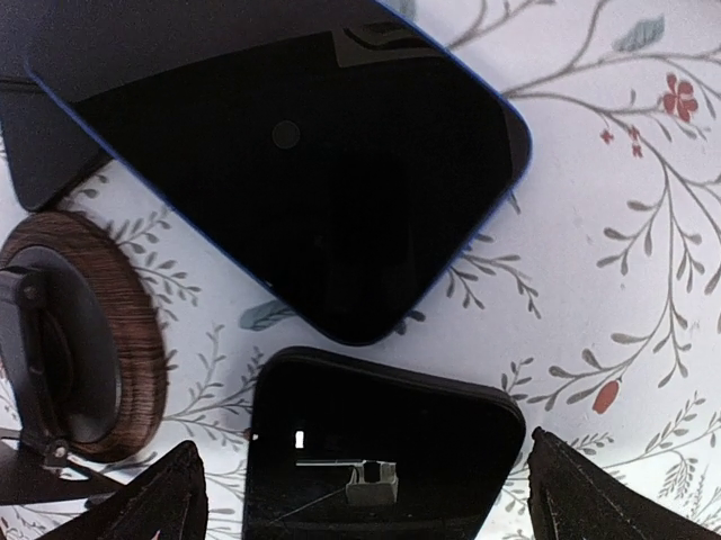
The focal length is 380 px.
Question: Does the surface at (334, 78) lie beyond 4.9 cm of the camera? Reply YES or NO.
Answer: YES

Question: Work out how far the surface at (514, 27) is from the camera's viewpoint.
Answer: I'd say 8.4 cm.

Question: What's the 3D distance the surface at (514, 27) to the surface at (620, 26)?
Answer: Best guess: 3.6 cm.

